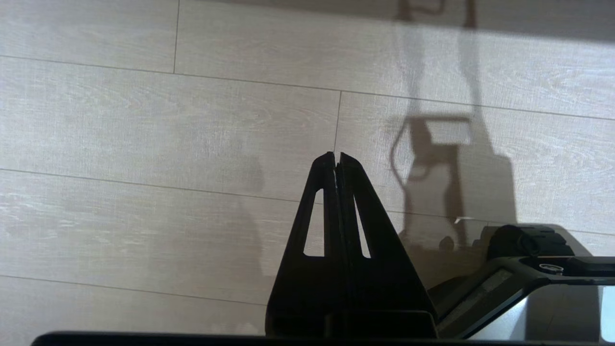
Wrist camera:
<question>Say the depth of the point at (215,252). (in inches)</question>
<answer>22.1 in or so.</answer>
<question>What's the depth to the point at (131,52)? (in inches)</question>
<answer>Maybe 20.9 in.</answer>
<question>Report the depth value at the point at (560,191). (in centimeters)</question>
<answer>Looks like 53.8 cm.</answer>
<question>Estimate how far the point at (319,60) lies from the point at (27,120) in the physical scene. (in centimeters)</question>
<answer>It's about 52.7 cm.</answer>
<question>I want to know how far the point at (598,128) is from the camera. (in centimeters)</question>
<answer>52.6 cm, roughly.</answer>
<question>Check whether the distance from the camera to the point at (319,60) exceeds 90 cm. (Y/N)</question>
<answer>N</answer>
